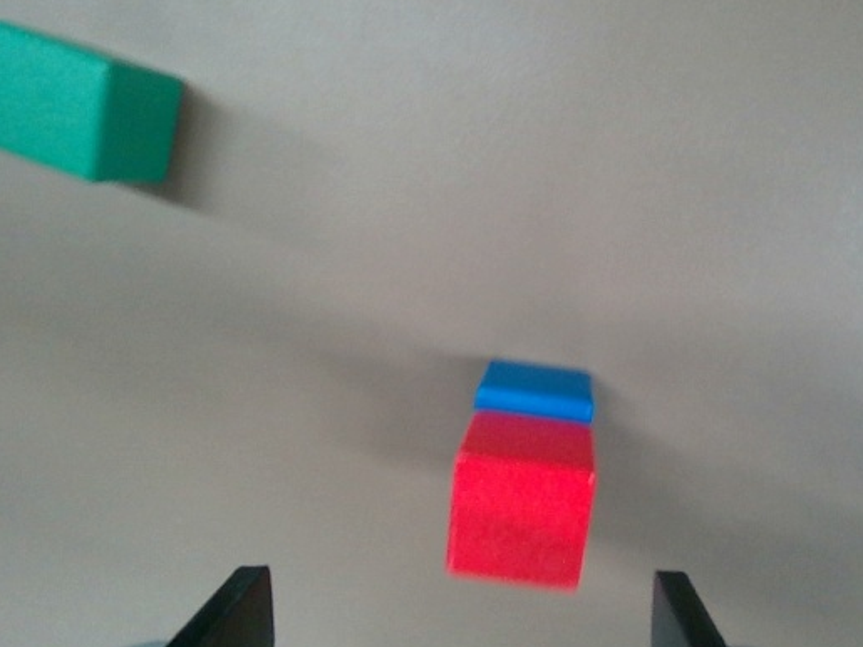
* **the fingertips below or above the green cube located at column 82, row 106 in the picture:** Below.
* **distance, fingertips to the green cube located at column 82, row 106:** 239 millimetres.
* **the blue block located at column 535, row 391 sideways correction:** Right by 22 millimetres.
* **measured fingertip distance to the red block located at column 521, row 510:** 69 millimetres.
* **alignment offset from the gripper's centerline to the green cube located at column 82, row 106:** Left by 157 millimetres, up by 145 millimetres.
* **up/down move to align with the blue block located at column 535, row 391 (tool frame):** Up by 28 millimetres.
